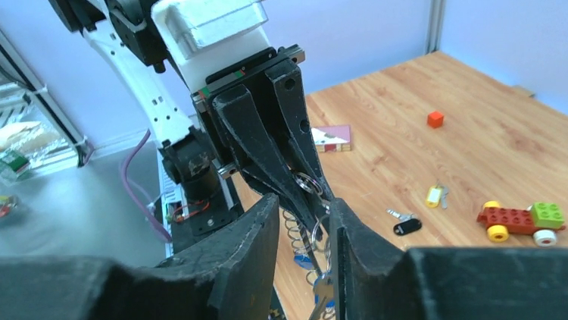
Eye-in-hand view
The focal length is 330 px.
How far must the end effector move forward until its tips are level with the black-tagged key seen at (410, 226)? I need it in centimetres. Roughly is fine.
18
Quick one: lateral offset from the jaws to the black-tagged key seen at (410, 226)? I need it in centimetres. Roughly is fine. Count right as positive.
+16
